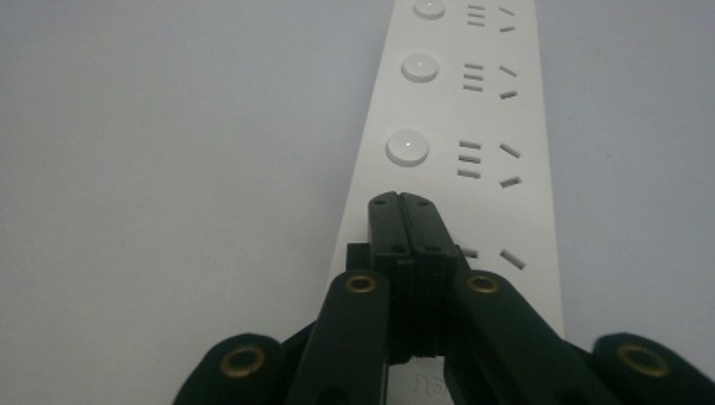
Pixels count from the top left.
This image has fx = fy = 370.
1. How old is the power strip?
The photo can't show how old the power strip is.
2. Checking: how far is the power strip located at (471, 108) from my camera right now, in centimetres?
The power strip located at (471, 108) sits about 14.6 cm away.
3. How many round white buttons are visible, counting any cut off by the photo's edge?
Three
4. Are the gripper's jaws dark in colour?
Yes, they are dark.
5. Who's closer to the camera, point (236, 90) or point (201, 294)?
Point (201, 294) is closer.
